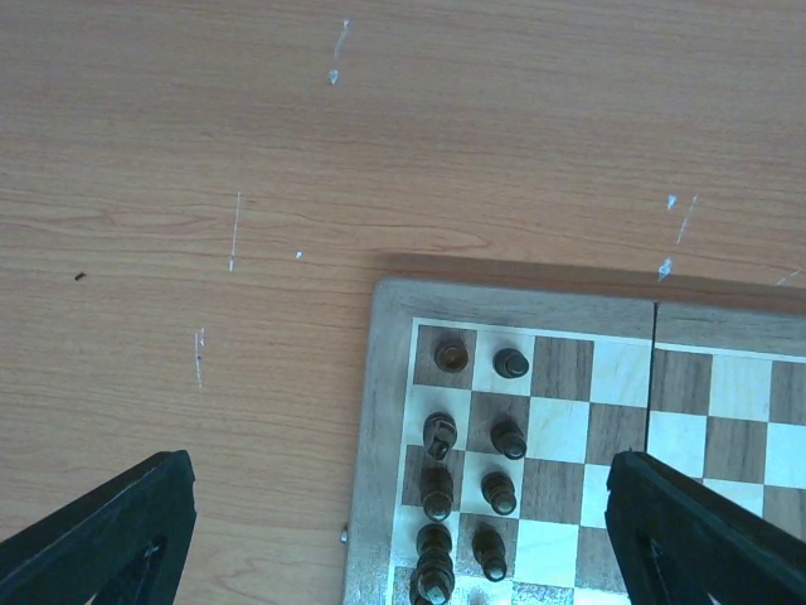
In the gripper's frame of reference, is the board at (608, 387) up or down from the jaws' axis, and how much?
down: 7.0cm

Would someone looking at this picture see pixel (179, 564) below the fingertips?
yes

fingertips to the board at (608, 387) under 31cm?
yes

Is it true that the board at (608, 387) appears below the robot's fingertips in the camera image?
no

